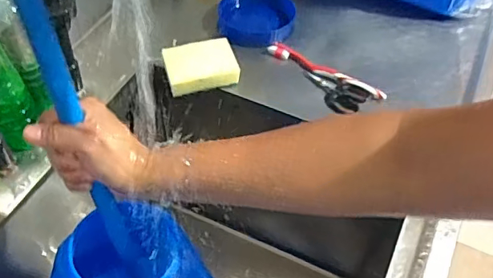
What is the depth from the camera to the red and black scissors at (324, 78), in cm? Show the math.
Edges: (266, 47), (381, 102)
Physical span across the line of sight ≈ 18.8 cm
Apparent span = √((381 − 266)² + (102 − 47)²) = 127 px
Focal length ≈ 480 px
Distance = focal length × physical span ÷ apparent span = 480 × 18.8 ÷ 127 = 71.1 cm
